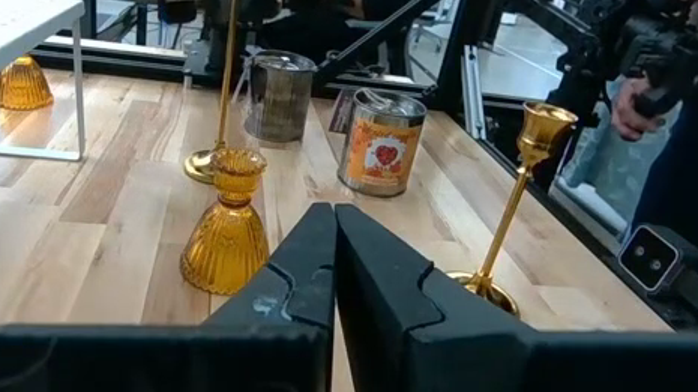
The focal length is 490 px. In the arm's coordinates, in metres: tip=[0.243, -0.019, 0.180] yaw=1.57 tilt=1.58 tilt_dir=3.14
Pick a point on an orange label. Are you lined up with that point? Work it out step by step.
Orange label: at (382, 144)
Where the gripper would land if lowered straight down: below the picture
Error right in the picture ≈ 0.094 m
Error up in the picture ≈ 0.366 m
Picture right, in the arm's axes = (cos(yaw), sin(yaw)) = (cos(1.57), sin(1.57)) = (0.001, 1.000)
Picture up, in the arm's axes = (-sin(yaw), cos(yaw)) = (-1.000, 0.001)
Move = error right × picture right + error up × picture up = 0.094 × (0.001, 1.000) + 0.366 × (-1.000, 0.001) = (-0.366, 0.094) m
New position = tip + move = (0.243, -0.019) + (-0.366, 0.094) = (-0.123, 0.075) m
Distance to move = √((-0.366)² + 0.094²) = 0.378 m
Lined up (within 0.02 m)? 0.378 ≥ 0.02, so no
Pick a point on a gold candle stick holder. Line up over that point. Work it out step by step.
Gold candle stick holder: at (548, 119)
Where the gripper would land if lowered straight down: below the picture
Error right in the picture ≈ 0.152 m
Error up in the picture ≈ 0.192 m
Picture right, in the arm's axes = (cos(yaw), sin(yaw)) = (cos(1.57), sin(1.57)) = (0.001, 1.000)
Picture up, in the arm's axes = (-sin(yaw), cos(yaw)) = (-1.000, 0.001)
Move = error right × picture right + error up × picture up = 0.152 × (0.001, 1.000) + 0.192 × (-1.000, 0.001) = (-0.192, 0.152) m
New position = tip + move = (0.243, -0.019) + (-0.192, 0.152) = (0.051, 0.133) m
Distance to move = √((-0.192)² + 0.152²) = 0.245 m
Lined up before the move (within 0.02 m)? 0.245 ≥ 0.02, so no
